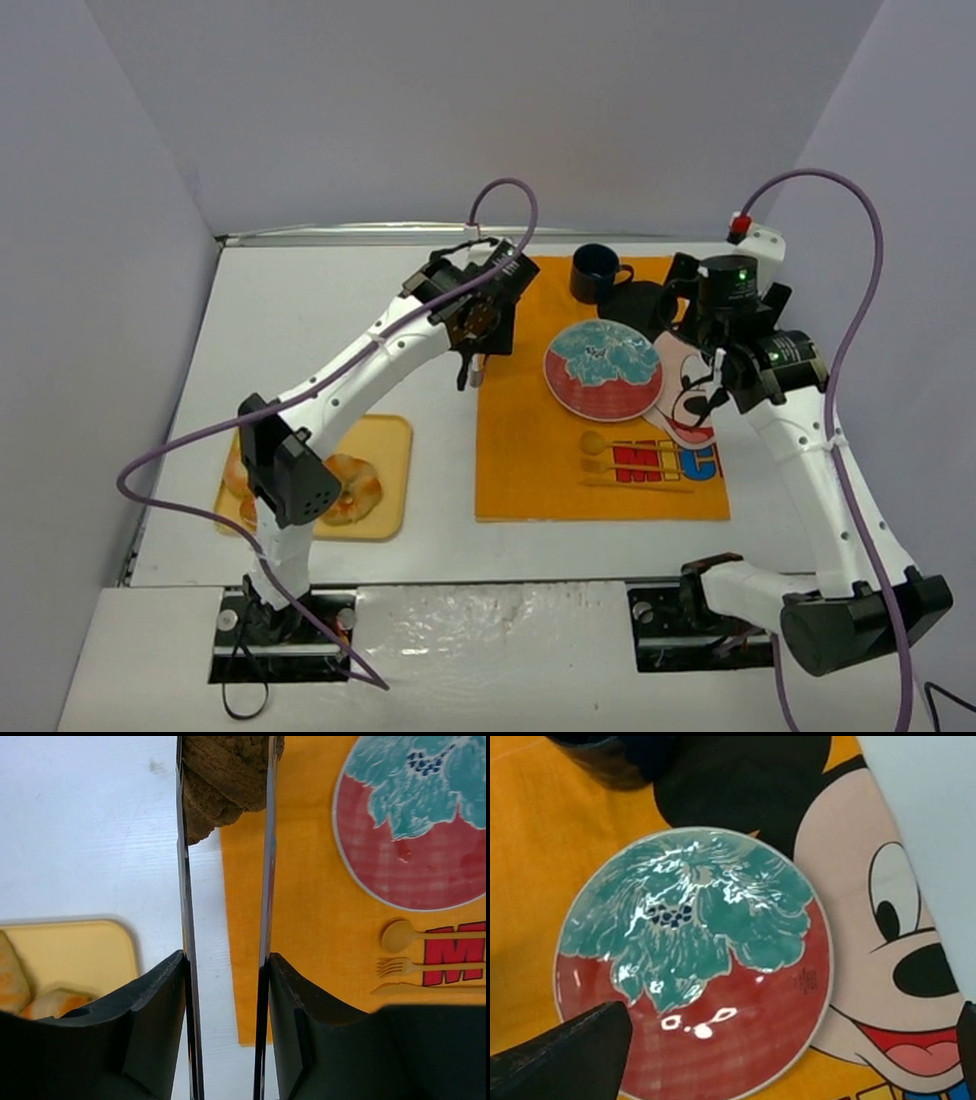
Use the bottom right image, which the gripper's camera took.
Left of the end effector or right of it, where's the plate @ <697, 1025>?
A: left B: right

A: left

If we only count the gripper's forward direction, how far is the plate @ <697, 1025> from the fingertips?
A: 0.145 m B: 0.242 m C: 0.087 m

A: 0.145 m

